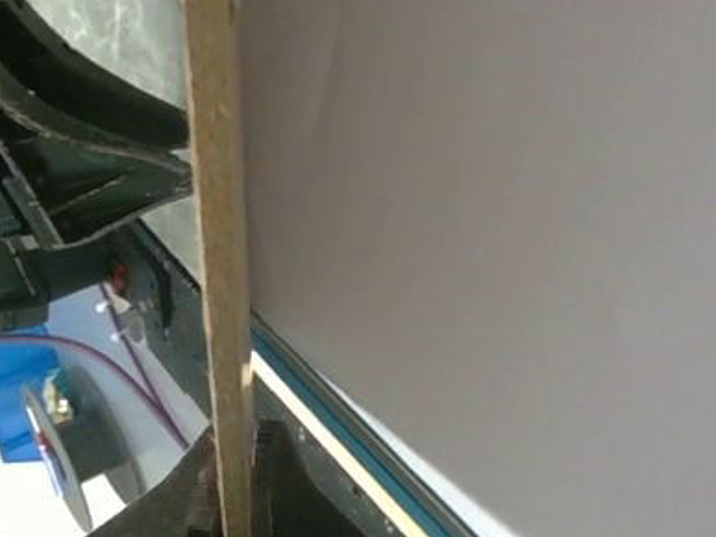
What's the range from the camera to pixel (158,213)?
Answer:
53.8 centimetres.
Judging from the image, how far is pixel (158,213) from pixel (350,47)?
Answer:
27.3 centimetres.
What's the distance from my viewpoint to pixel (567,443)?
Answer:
28.9 centimetres.
